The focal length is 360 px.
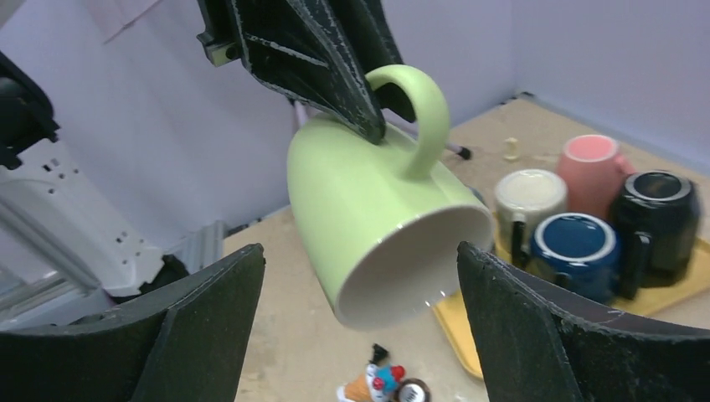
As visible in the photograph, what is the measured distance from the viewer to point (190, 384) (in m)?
0.090

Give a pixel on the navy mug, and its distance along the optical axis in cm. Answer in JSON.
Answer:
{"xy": [578, 251], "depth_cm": 35.8}

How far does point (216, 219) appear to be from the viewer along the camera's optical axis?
795mm

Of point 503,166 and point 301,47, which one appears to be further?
point 503,166

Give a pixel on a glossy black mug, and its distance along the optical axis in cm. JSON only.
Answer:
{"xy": [657, 209], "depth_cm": 34.0}

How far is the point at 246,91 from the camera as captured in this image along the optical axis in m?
0.682

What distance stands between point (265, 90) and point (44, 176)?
39.9 centimetres

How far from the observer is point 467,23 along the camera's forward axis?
73.8cm

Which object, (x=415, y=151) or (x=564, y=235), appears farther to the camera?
(x=564, y=235)

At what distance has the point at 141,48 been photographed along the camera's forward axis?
597mm

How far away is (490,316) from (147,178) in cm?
75.8

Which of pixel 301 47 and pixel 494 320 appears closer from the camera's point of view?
pixel 494 320

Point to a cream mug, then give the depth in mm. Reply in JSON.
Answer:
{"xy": [527, 197], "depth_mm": 437}

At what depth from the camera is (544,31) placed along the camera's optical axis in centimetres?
68.7

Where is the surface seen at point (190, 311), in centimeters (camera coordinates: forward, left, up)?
(8.9, 4.2, -2.6)

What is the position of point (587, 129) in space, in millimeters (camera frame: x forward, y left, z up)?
(633, -396, 135)

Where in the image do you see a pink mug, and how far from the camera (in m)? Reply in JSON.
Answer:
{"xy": [590, 163], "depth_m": 0.423}

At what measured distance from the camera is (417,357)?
422mm

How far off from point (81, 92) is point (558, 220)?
0.746 m

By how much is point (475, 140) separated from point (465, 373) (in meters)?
0.469

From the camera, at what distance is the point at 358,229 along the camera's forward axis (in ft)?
0.438
